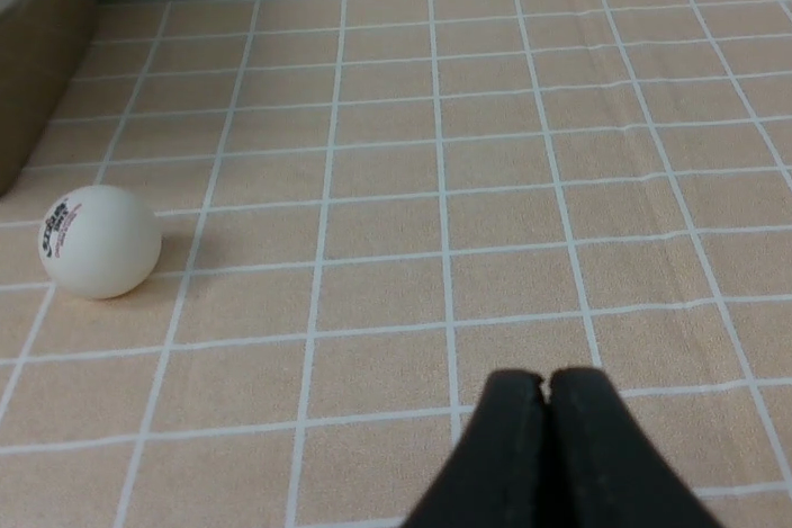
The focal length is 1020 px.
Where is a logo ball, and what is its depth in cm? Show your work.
Position in the image: (100, 240)
Edge pixels: (100, 185), (100, 298)
Size in pixels = 298 − 185 = 113 px
Physical size ≈ 4.0 cm
Depth = focal length × physical size / size in pixels = 1020 × 4.0 / 113 = 36.1 cm
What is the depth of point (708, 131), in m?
0.45
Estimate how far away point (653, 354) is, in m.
0.34
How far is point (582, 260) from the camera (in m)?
0.38
